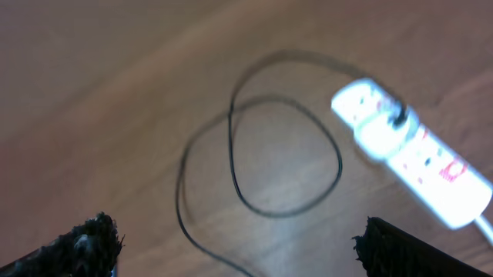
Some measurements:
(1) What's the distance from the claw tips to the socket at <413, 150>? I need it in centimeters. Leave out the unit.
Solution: 29.9
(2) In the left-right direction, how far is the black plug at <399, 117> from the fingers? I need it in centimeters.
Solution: right 18.0
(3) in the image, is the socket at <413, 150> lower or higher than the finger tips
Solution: higher
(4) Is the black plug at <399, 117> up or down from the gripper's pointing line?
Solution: down
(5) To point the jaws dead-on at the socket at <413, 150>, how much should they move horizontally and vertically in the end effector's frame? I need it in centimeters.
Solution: right 20.8, down 7.1
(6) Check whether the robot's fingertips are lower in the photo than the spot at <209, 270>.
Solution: no
